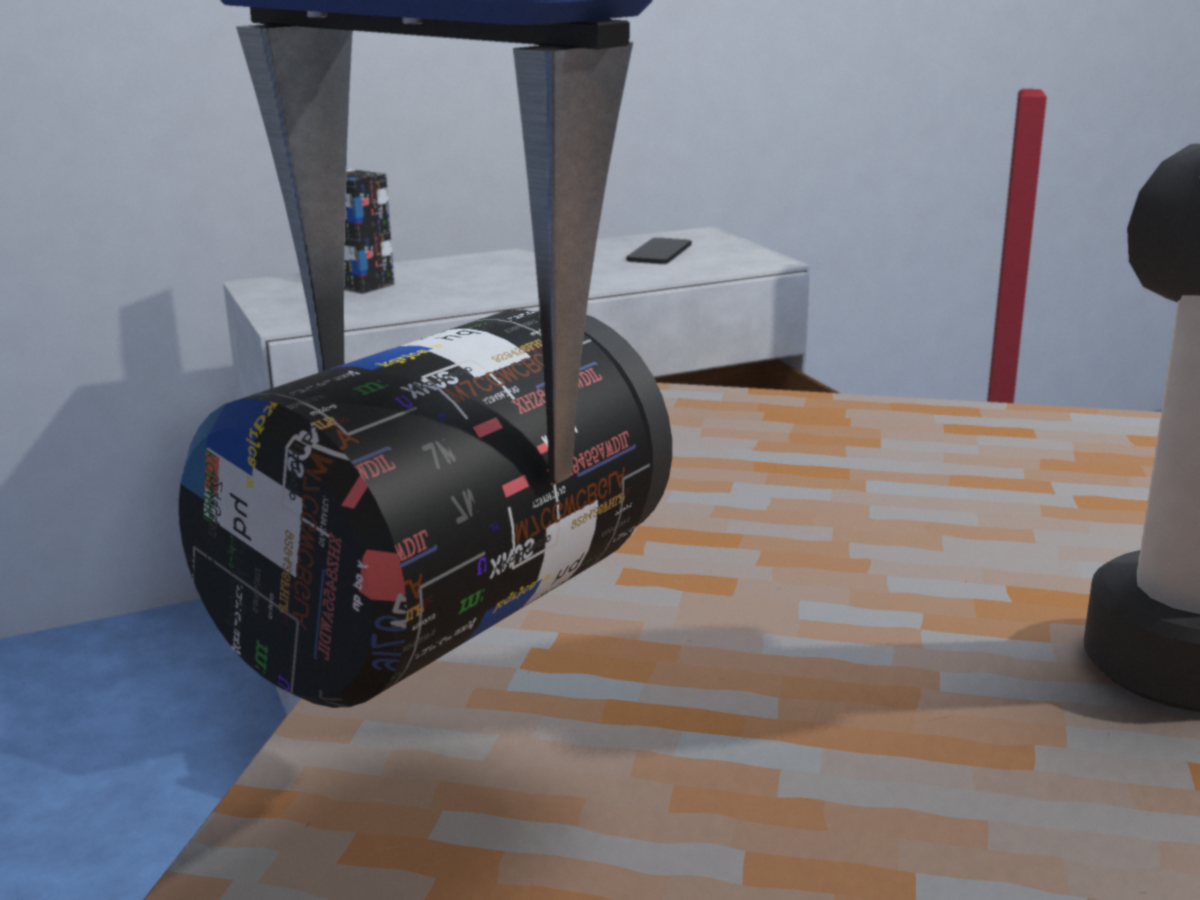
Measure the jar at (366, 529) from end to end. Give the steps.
Actual size ~ 15.0 cm
Endpoints: (195, 586), (670, 428)
Size in the image = sqrt((670 - 195)**2 + (586 - 428)**2) = 501 px
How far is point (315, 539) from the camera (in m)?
0.334
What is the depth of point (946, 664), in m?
0.539
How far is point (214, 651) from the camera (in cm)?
225.8
